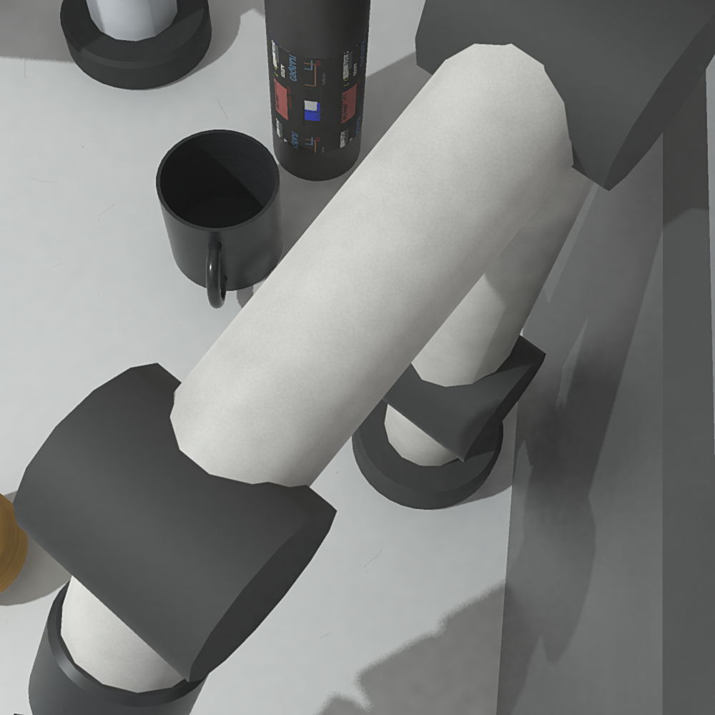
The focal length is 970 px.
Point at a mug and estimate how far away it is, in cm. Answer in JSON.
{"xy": [222, 198], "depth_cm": 81.5}
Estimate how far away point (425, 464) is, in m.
0.689
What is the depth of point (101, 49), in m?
0.837
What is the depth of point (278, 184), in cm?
72.1
